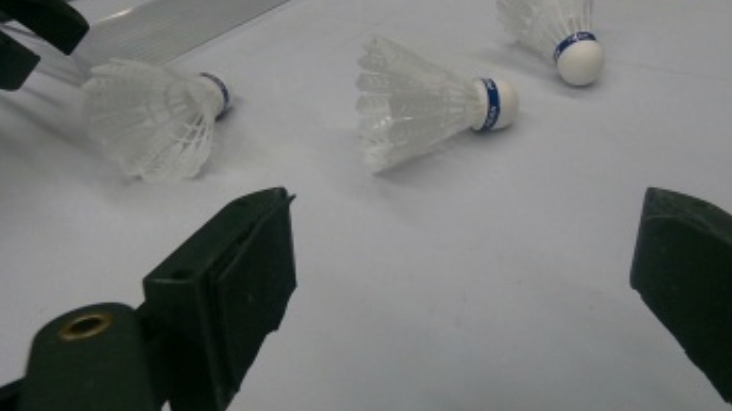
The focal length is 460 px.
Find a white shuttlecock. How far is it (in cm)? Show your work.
Pixel: (154, 107)
Opposite edges: (143, 177), (160, 68)
Span in pixels = sqrt((160 - 143)^2 + (177 - 68)^2) = 110 px
Actual span ≈ 5.8 cm
Distance from the camera = focal length * actual span / span in pixels = 460 * 5.8 / 110 = 24.3 cm
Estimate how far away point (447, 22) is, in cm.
35.6
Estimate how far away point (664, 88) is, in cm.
25.9
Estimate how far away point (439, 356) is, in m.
0.152
